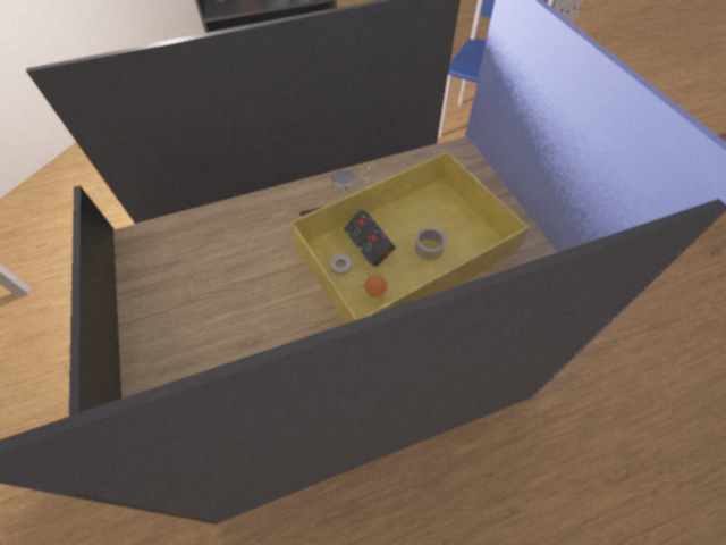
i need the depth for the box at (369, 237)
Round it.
Approximately 1.3 m
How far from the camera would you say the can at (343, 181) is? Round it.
Approximately 1.5 m
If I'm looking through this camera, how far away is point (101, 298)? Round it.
Approximately 1.2 m
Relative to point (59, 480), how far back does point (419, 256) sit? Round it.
Approximately 0.6 m
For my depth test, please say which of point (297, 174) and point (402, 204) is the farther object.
Point (297, 174)
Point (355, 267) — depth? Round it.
Approximately 1.3 m
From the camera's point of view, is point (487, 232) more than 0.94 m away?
Yep
